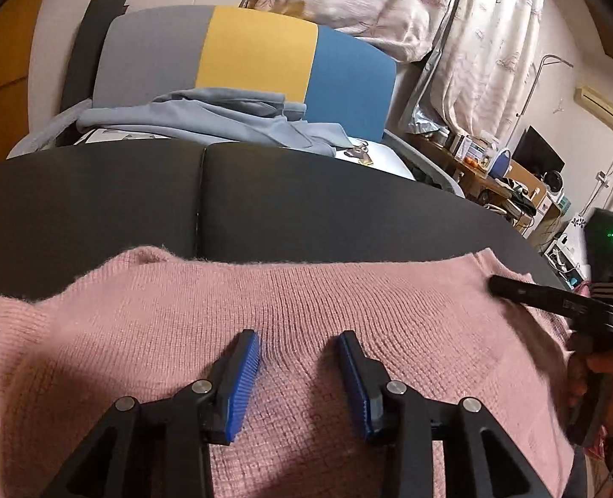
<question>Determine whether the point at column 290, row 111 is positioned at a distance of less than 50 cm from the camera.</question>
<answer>no</answer>
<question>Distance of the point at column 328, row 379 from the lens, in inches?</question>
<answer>3.9 in from the camera.</answer>
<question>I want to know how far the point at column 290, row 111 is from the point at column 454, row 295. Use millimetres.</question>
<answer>They're about 817 mm apart.</answer>
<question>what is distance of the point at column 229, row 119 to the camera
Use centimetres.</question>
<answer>I'd say 63.1 cm.</answer>
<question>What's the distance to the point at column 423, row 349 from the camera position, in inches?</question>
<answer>That's 4.9 in.</answer>
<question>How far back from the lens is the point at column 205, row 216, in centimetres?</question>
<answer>22.0 cm from the camera.</answer>
